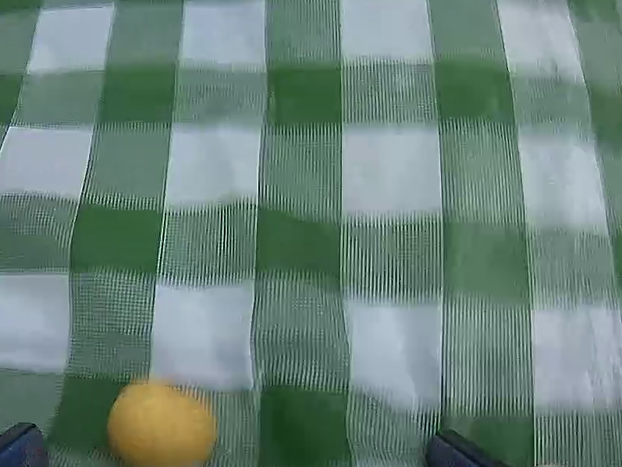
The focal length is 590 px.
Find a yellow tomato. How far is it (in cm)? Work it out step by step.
Pixel: (163, 427)
Edge pixels: (107, 422), (217, 435)
Apparent size = sqrt((217 - 107)^2 + (435 - 422)^2) = 111 px
True size: about 2.8 cm
Depth = focal length * true size / apparent size = 590 * 2.8 / 111 = 14.9 cm
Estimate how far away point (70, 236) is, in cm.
18.7
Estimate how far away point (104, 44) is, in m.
0.211
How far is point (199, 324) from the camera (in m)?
0.170
